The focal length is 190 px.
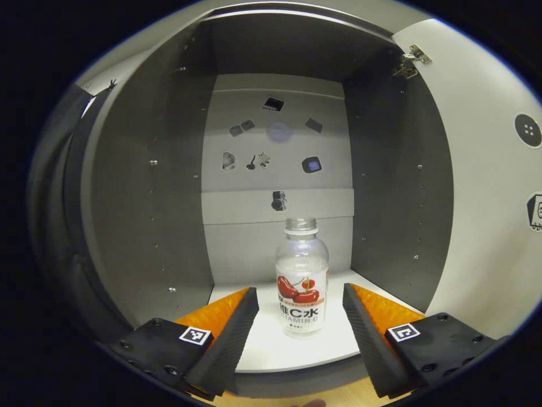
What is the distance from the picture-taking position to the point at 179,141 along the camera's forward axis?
24.2 cm

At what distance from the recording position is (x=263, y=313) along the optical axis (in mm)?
273

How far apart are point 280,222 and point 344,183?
0.618 feet

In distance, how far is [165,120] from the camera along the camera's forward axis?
0.596 feet

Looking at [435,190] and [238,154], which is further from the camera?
[238,154]

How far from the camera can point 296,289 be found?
178mm

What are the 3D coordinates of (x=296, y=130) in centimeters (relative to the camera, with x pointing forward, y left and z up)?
(41.1, -5.6, 19.9)

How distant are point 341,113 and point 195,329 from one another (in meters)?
0.543

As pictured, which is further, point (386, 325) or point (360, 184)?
point (360, 184)

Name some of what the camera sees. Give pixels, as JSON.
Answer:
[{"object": "cabinet door", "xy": [497, 187]}, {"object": "white shelf", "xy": [269, 352]}]

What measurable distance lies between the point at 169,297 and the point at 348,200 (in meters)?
0.421

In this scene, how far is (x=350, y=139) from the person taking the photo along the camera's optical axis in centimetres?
41.6

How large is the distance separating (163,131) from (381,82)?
404 mm

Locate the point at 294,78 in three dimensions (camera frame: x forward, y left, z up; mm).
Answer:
(400, -44, 397)

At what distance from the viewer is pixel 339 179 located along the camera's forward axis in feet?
1.371

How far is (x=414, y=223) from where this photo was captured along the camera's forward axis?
224 mm

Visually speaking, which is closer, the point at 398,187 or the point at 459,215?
the point at 459,215

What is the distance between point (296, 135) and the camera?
41.1 centimetres
